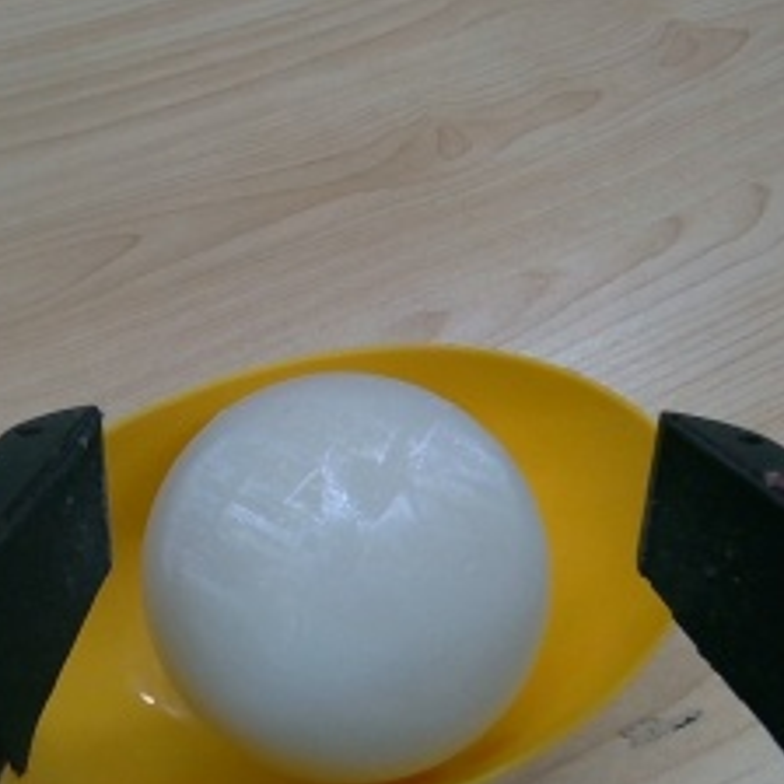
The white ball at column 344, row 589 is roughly 62 millimeters across.
